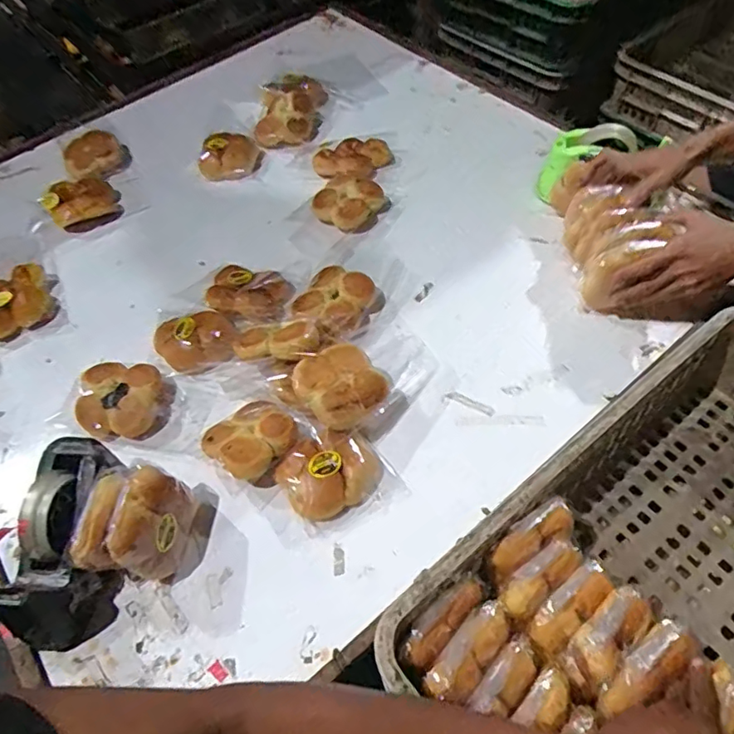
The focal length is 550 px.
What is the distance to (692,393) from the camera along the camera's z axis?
2.417ft

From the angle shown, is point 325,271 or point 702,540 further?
point 325,271

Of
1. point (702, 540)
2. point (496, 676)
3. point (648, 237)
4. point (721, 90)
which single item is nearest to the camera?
point (496, 676)

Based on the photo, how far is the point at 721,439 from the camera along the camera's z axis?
0.709m

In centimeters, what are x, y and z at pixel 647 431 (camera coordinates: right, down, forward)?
(35.4, 8.2, 70.3)

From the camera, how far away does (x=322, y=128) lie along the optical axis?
1.067 m

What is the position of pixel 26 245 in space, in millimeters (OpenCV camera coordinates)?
(-595, -212, 971)

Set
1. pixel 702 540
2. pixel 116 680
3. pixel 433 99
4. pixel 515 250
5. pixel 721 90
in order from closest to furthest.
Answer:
pixel 116 680, pixel 702 540, pixel 515 250, pixel 433 99, pixel 721 90

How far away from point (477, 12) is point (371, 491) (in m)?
1.033

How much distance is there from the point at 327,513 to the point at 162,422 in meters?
0.262

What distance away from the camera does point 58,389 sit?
0.813 m

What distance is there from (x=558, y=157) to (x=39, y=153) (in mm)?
998

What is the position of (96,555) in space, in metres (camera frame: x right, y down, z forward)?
(-0.275, 0.192, 0.558)

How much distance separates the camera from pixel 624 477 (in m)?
0.676

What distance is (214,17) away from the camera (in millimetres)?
1123

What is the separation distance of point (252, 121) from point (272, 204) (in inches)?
10.48

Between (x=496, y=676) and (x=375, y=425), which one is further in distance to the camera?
(x=375, y=425)

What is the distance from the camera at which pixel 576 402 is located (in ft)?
2.390

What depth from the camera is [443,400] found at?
0.737 metres

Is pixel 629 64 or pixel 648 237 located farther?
pixel 629 64

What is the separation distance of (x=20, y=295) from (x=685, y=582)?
1003mm

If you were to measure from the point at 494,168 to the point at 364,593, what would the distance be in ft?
2.660

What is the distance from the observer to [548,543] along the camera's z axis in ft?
1.759
